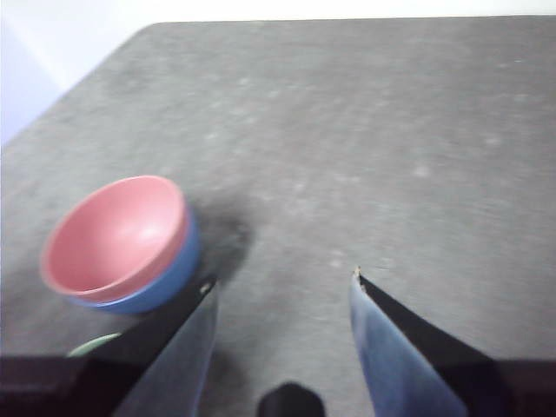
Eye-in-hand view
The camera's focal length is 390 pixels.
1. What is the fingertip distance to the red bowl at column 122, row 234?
approx. 38.2 centimeters
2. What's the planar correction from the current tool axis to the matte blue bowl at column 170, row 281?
left 10.8 centimeters, then down 12.9 centimeters
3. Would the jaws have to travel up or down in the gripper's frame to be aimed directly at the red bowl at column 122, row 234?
down
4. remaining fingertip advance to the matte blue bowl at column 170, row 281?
approx. 20.7 centimeters
